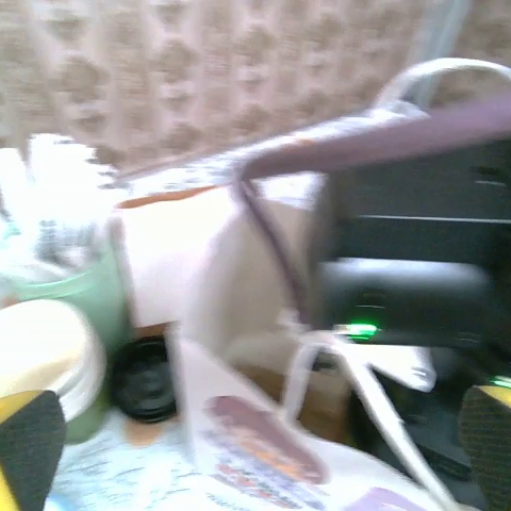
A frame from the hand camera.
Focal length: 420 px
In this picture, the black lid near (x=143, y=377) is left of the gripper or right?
Left
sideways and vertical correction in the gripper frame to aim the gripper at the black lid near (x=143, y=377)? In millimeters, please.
Left: 122 millimeters / down: 242 millimeters
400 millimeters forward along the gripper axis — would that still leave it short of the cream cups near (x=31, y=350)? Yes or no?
No
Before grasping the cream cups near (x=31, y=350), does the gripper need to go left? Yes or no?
Yes
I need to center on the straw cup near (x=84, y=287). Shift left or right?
Left
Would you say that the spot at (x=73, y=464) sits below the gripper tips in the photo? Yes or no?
Yes
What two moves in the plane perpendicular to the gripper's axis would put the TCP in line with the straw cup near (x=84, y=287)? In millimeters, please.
Left: 156 millimeters / down: 119 millimeters
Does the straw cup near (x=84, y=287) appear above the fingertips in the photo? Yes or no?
Yes
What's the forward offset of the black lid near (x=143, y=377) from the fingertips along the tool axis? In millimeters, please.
276 millimeters
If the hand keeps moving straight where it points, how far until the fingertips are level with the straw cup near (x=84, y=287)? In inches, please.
10.1 inches
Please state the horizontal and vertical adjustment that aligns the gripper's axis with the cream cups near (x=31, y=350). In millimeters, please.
Left: 201 millimeters / down: 166 millimeters
